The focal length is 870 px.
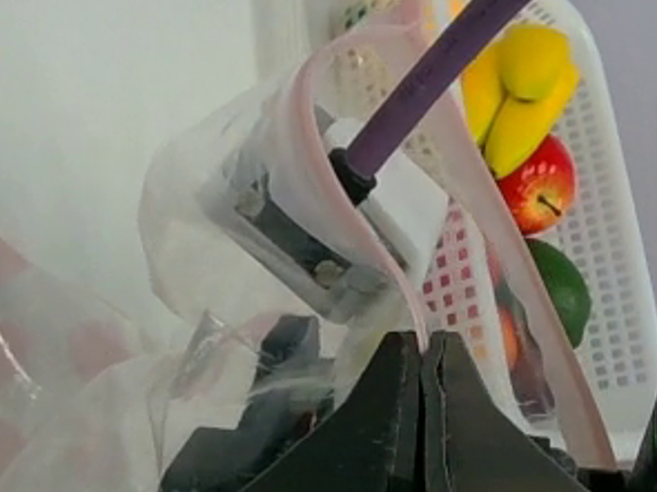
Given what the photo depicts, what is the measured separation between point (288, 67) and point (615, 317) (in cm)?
30.6

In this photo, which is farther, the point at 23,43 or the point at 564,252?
the point at 564,252

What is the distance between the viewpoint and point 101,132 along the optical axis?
0.40 meters

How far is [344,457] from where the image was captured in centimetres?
9.2

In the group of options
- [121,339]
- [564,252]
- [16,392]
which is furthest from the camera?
[564,252]

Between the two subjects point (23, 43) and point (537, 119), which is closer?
point (23, 43)

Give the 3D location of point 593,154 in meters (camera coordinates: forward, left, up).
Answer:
(0.669, -0.209, 0.072)

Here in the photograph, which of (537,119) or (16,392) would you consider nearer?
(16,392)

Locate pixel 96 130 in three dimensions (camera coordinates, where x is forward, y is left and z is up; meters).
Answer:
(0.402, 0.103, 0.052)

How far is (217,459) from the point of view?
6.45 inches

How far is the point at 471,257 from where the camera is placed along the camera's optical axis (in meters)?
0.44

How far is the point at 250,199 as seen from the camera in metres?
0.17

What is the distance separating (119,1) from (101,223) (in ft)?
0.39

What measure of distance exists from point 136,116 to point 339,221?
0.29m

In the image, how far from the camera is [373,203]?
164 millimetres

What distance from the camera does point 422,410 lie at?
0.358 feet

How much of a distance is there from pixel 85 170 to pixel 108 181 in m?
0.01

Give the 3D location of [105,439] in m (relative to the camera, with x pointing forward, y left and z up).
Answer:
(0.363, 0.089, -0.079)

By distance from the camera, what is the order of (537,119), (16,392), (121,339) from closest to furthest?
(16,392), (121,339), (537,119)

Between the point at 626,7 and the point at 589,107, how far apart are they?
21.6 centimetres

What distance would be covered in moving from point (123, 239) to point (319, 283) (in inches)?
9.80

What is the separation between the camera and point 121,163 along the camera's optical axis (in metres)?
0.41

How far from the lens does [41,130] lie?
0.38 meters
